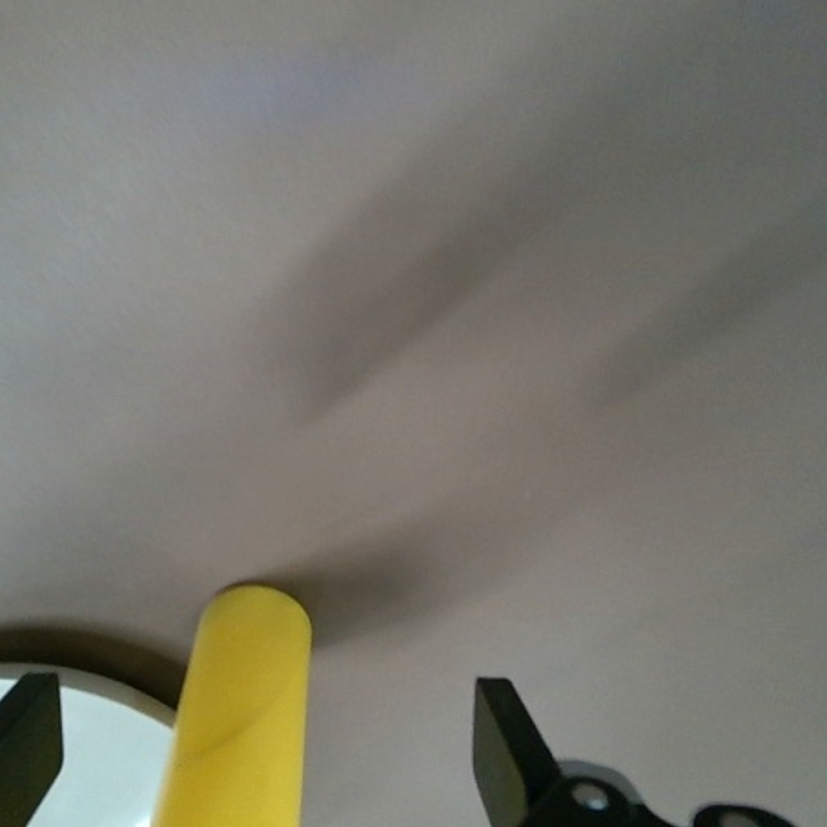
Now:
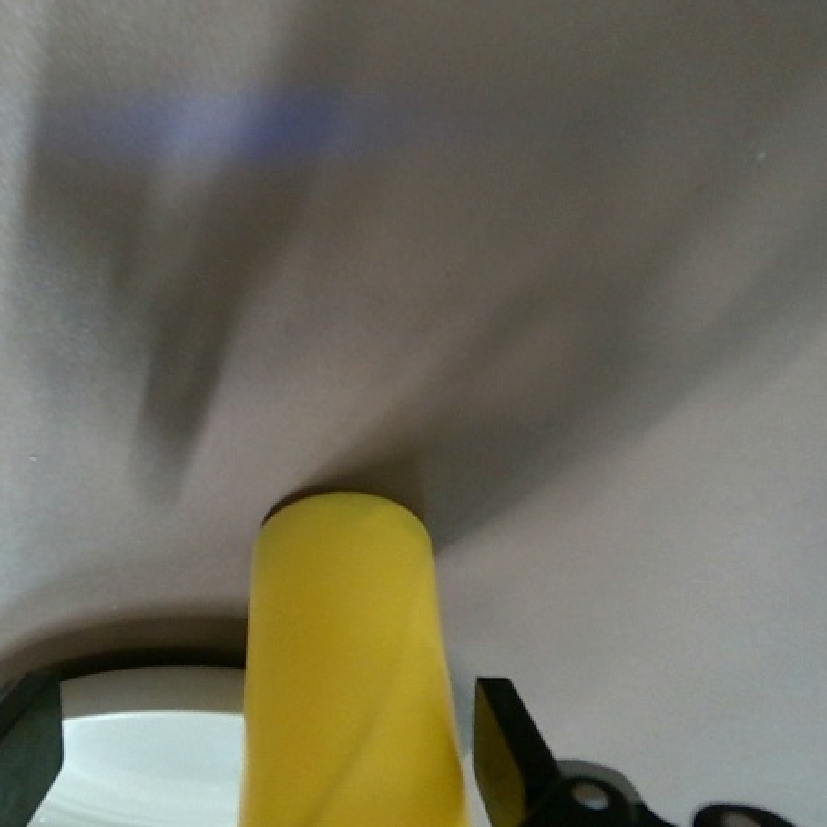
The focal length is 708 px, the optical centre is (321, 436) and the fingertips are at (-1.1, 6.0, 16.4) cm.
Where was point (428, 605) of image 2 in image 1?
[302, 684]
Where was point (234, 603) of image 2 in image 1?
[168, 644]
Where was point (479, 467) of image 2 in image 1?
[355, 601]
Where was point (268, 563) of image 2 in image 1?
[215, 624]
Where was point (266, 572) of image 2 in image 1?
[211, 631]
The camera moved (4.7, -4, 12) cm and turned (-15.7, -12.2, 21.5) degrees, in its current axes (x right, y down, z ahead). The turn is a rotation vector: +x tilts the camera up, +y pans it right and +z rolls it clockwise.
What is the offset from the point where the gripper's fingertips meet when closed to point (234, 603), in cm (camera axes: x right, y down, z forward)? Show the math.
In image 1: (168, 644)
Lens distortion: small
With the camera's turn undone = (168, 644) rotated by (15.7, 12.2, -21.5) degrees = (368, 458)
Disparity in y = 458 − 603 = -145 px
Pixels from centre = 458 − 436 = 22 px
Depth = (focal length × move down − pixels from centre × move ahead) ÷ disparity = (708 × (-4) − 22 × 12) ÷ (-145) = (-2832 − 264) ÷ (-145) = -3096 ÷ (-145) = 21.4 cm
Right of the camera = (x − centre x) × depth ÷ focal length = (234 − 321) × 21.4 ÷ 708 = -2.6 cm
Down from the camera = (y − centre y) × depth ÷ focal length = (603 − 436) × 21.4 ÷ 708 = 5.0 cm
Offset = (right, down, depth) − fingertips = (-2.6, 5.0, 21.4) − (-1.1, 6.0, 16.4) = (-1.5, -1.0, 5.0) cm
Is that point where the fingertips would close? no
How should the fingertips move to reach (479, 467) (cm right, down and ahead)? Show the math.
In image 1: (355, 601)
Lens distortion: small
With the camera's turn undone = (355, 601) rotated by (15.7, 12.2, -21.5) degrees = (528, 357)
Disparity in y = 357 − 467 = -110 px
Pixels from centre = 357 − 436 = -79 px
Depth = (focal length × move down − pixels from centre × move ahead) ÷ disparity = (708 × (-4) − (-79) × 12) ÷ (-110) = (-2832 − (-948)) ÷ (-110) = -1884 ÷ (-110) = 17.1 cm
Right of the camera = (x − centre x) × depth ÷ focal length = (479 − 321) × 17.1 ÷ 708 = 3.8 cm
Down from the camera = (y − centre y) × depth ÷ focal length = (467 − 436) × 17.1 ÷ 708 = 0.7 cm
Offset = (right, down, depth) − fingertips = (3.8, 0.7, 17.1) − (-1.1, 6.0, 16.4) = (4.9, -5.3, 0.7) cm
Is that point where the fingertips would close? no
